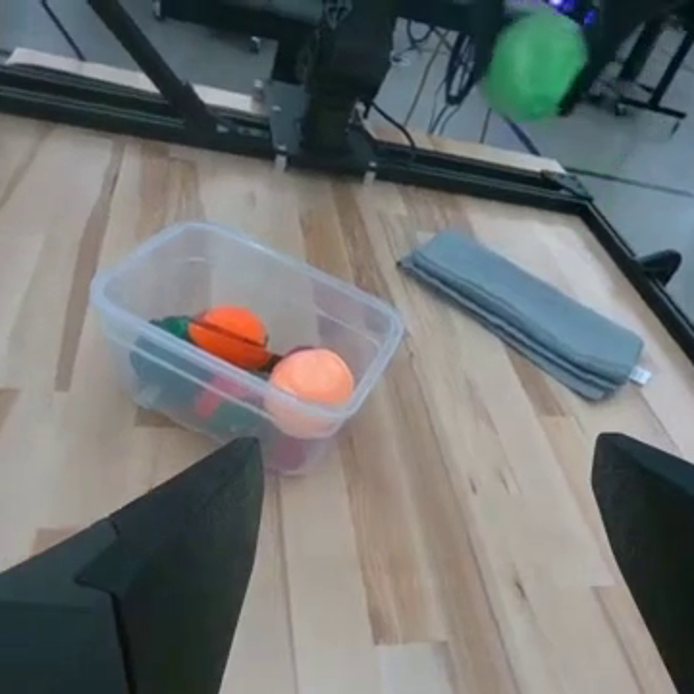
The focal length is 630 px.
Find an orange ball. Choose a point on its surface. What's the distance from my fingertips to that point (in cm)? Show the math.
Where the fingertips would meet: pixel (430, 458), depth ≈ 10.9 cm
Orange ball: pixel (228, 328), depth ≈ 38.4 cm
Ahead = object depth - fingertip depth = 38.4 - 10.9 = 27.5 cm
Right of the fingertips ≈ -9.7 cm
Down from the fingertips ≈ -3.3 cm
Distance = √(ahead² + right² + down²) = √(27.5² + (-9.7)² + (-3.3)²) = 29.3 cm
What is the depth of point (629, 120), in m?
4.662
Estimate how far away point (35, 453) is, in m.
0.363
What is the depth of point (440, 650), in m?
0.346
